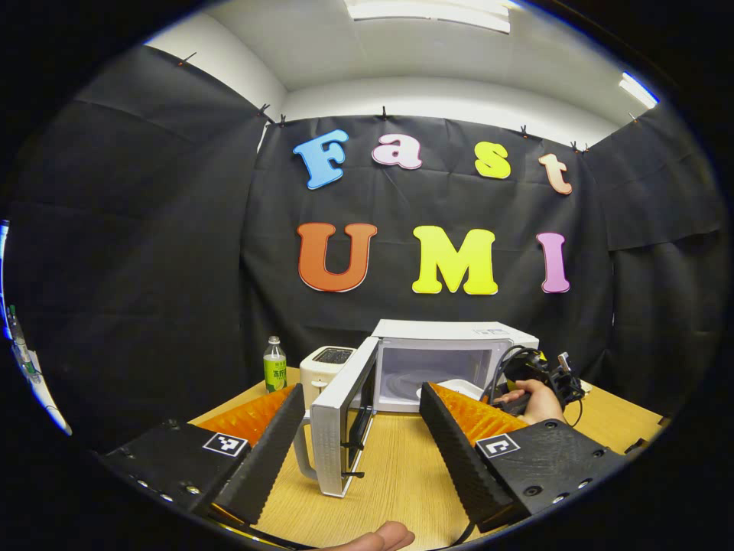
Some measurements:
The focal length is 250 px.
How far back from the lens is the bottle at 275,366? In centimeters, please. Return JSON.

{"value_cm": 54.5}

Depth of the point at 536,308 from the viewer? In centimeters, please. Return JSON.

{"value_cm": 78.9}

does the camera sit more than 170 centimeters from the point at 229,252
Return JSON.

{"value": false}

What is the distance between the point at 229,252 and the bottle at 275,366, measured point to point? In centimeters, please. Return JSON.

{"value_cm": 54.5}

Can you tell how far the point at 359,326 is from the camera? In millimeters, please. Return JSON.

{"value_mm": 876}

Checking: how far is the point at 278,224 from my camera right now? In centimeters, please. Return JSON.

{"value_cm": 92.0}

